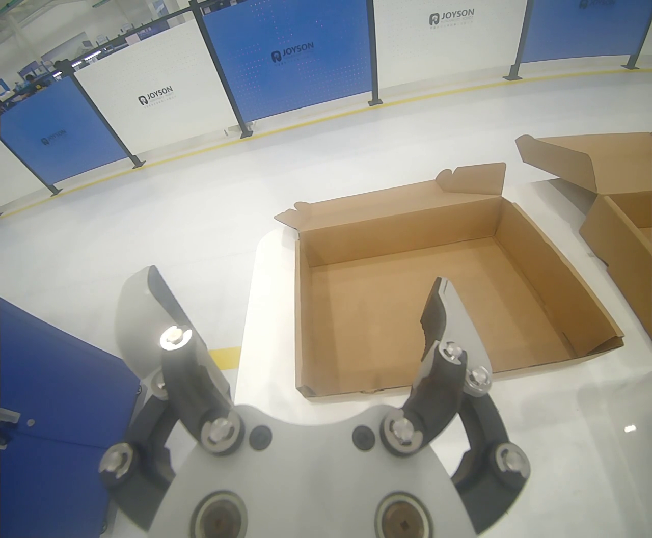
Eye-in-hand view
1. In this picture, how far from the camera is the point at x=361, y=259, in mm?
406 millimetres.
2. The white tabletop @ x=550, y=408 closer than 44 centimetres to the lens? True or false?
True.
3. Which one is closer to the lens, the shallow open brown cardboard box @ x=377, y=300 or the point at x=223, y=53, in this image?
The shallow open brown cardboard box @ x=377, y=300.
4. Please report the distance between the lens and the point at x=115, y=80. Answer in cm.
247.3 centimetres.
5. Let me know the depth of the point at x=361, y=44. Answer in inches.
92.3 inches.
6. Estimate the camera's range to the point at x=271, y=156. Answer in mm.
2472 millimetres.
